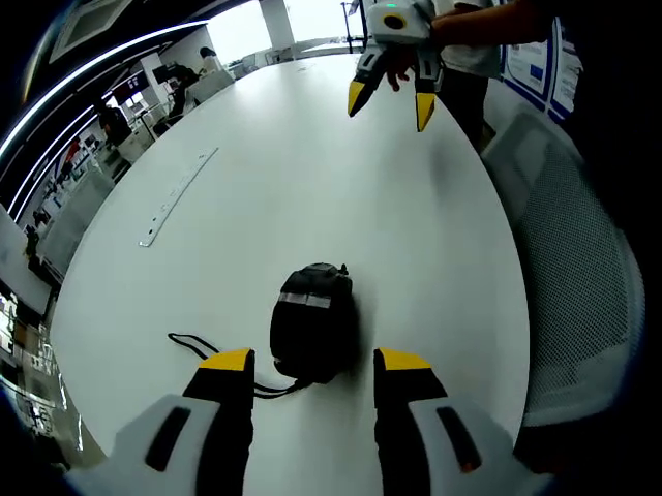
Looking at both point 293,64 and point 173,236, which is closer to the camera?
point 173,236

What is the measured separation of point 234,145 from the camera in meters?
0.433

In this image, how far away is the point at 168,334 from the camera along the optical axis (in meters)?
0.209

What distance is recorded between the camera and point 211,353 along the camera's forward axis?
0.194 m

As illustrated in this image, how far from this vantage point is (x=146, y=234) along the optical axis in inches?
12.68

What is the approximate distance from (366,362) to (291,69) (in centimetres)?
147.3

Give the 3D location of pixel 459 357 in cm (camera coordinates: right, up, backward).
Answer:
(12.7, -9.9, -15.9)

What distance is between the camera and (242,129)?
48.2 cm

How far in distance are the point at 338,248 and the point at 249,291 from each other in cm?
11.0

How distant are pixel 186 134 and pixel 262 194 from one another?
23.87 inches

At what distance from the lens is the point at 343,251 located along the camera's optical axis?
0.782 ft

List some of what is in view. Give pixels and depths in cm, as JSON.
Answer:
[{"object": "tape measure", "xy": [310, 321], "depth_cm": 12.1}]

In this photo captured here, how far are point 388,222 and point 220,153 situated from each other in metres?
0.406

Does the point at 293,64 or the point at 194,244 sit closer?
the point at 194,244

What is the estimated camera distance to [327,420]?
0.149 m

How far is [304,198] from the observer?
0.292 meters

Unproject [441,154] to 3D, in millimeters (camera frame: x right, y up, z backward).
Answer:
(202, 169, -314)

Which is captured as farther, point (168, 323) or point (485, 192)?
point (485, 192)
